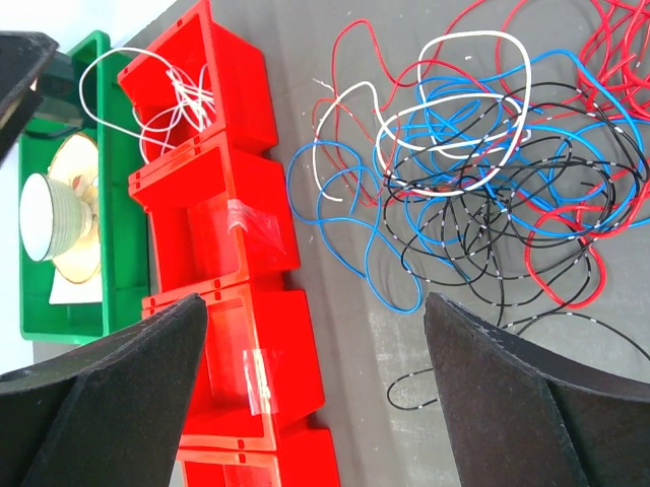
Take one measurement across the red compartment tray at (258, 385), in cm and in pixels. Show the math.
Real size ≈ 11.6 cm
Opposite edges: (248, 450), (271, 290)
Size in pixels = √((271 − 248)² + (450 − 290)²) = 162 px
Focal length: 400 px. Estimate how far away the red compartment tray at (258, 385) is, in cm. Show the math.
Distance from the camera = focal length × real size ÷ size in pixels = 400 × 11.6 ÷ 162 = 28.6 cm
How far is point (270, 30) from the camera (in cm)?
39.2
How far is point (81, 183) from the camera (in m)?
0.549
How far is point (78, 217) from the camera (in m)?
0.506
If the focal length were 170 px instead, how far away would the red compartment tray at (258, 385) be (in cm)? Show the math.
Distance from the camera = focal length × real size ÷ size in pixels = 170 × 11.6 ÷ 162 = 12.2 cm
